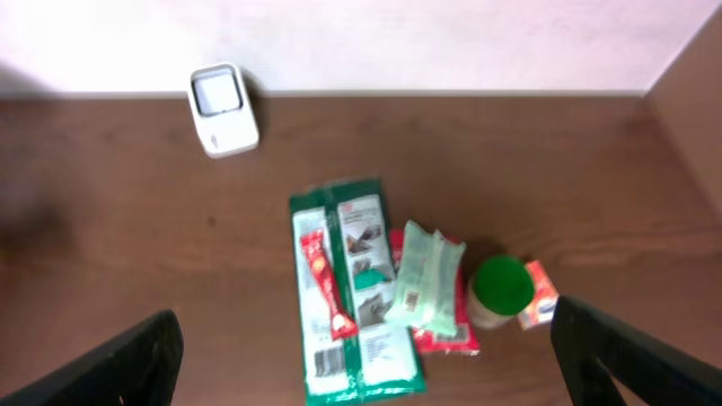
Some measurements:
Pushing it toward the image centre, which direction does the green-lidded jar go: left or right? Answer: left
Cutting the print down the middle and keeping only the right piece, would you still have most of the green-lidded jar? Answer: yes
